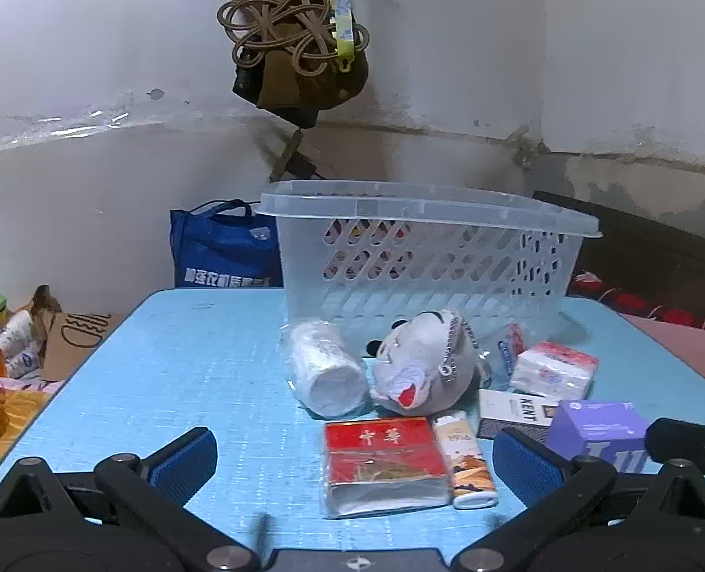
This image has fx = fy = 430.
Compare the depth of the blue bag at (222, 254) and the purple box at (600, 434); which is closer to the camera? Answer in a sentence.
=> The nearer one is the purple box.
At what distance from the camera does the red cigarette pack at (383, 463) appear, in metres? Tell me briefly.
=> Around 0.183 m.
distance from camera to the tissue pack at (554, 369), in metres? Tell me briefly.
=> Roughly 0.251 m from the viewpoint.
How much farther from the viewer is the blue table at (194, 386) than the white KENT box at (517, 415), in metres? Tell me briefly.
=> Roughly 0.045 m.
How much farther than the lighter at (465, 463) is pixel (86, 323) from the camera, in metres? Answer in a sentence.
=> It's 0.655 m farther away.
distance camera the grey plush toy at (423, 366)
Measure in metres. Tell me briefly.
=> 0.221 m from the camera.
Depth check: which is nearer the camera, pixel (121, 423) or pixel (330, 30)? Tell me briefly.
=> Pixel (121, 423), I think.
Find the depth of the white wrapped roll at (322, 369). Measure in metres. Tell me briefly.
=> Approximately 0.239 m.
